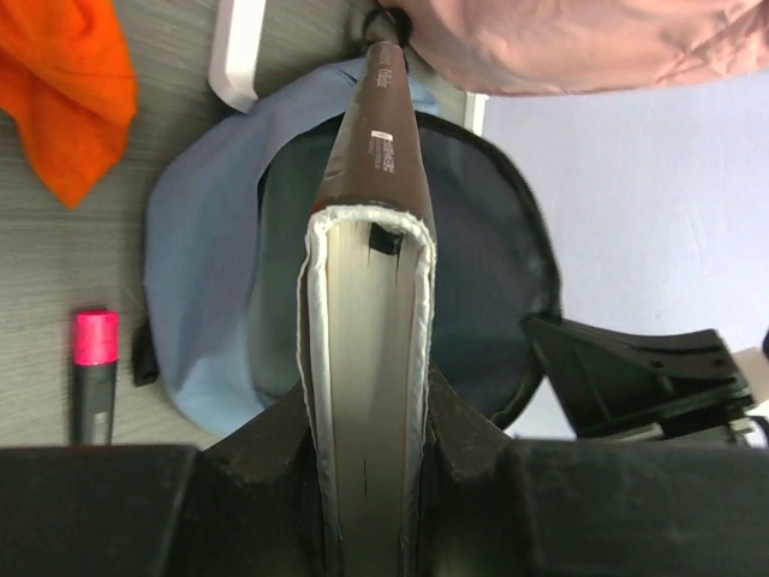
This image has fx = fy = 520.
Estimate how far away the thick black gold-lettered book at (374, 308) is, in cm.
7.6
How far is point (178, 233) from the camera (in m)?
0.337
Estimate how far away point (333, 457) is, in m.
0.084
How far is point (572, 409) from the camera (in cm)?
33.3
